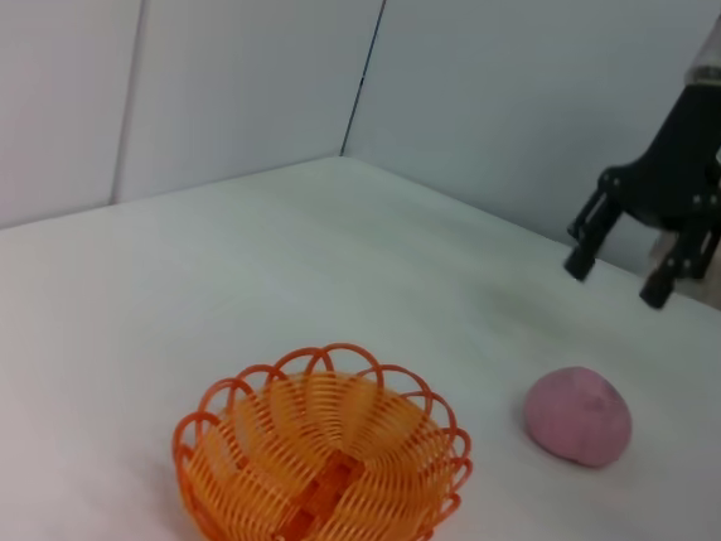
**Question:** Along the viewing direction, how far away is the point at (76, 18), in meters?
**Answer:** 0.517 meters

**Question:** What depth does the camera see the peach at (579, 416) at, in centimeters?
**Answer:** 45.6 centimeters

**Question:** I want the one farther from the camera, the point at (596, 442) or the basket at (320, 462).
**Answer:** the point at (596, 442)

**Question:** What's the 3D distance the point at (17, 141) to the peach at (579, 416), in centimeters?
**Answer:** 40.3 centimeters

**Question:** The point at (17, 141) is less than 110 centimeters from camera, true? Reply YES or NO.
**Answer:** YES

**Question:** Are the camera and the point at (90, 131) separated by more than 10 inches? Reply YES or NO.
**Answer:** YES

